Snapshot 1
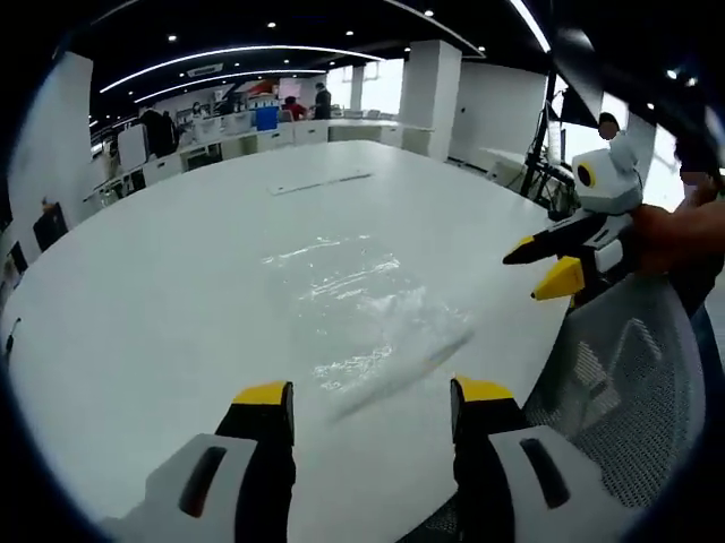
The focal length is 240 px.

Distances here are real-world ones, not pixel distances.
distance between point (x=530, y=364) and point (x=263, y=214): 48 cm
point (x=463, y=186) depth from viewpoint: 68 cm
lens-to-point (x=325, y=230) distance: 38 cm
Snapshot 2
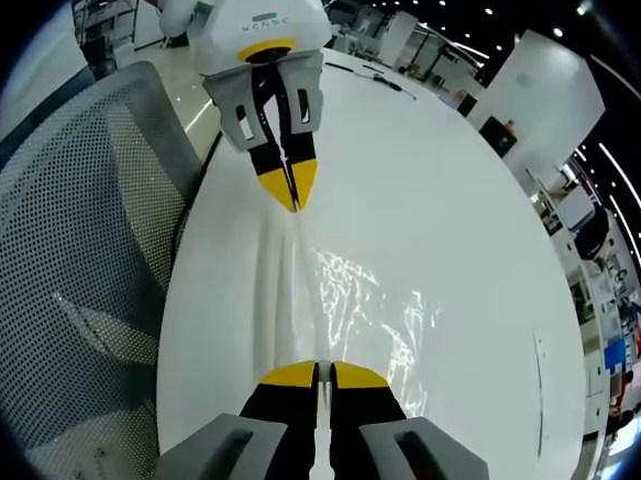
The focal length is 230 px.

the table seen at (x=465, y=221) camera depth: 38 cm
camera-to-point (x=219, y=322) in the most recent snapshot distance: 17 cm
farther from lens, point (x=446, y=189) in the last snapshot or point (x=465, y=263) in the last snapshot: point (x=446, y=189) in the last snapshot
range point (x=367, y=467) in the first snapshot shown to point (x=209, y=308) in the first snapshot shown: 23 cm
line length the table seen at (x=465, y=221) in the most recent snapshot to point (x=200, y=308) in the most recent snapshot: 44 cm
